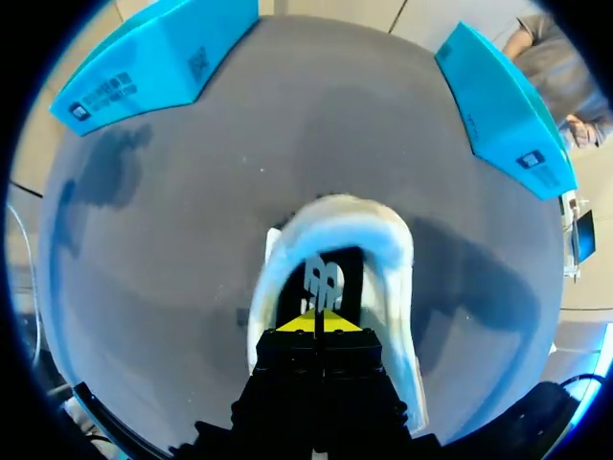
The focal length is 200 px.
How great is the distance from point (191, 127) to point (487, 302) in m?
0.448

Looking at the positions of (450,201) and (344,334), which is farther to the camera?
(450,201)

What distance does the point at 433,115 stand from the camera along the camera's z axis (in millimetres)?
228

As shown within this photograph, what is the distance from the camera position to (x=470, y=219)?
0.694 ft

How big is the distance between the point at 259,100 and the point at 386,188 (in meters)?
0.179

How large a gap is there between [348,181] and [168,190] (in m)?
0.190

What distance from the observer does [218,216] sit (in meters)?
0.170

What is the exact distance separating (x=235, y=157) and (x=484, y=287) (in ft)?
1.137

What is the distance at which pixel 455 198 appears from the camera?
211 mm

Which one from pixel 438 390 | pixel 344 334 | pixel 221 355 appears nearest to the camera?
pixel 344 334

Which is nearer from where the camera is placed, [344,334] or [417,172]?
[344,334]

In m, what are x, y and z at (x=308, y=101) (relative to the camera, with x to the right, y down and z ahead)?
(-0.013, -0.158, 0.199)

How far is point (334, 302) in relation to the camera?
0.129 meters

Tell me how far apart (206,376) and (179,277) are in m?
0.108

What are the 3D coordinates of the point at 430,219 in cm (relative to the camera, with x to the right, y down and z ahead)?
(12.2, -1.8, 20.0)

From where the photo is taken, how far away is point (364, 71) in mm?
221

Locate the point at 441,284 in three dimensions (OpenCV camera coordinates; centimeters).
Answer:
(13.6, 5.4, 19.3)

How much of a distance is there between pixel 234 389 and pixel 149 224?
19.4 centimetres

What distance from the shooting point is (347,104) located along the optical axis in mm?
206

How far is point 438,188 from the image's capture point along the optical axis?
0.683 feet

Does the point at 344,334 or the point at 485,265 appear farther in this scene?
the point at 485,265

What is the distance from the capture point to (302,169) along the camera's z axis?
0.186 metres

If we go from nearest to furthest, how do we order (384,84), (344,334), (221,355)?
1. (344,334)
2. (221,355)
3. (384,84)
